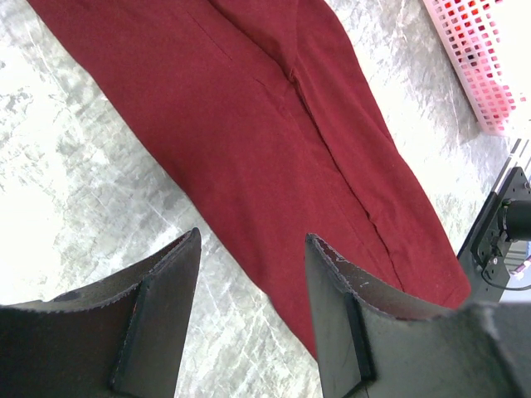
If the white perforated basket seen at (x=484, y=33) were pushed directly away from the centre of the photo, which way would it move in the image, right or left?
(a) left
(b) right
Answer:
b
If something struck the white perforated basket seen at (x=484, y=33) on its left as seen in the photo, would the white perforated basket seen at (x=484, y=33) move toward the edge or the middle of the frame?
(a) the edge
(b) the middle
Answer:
a
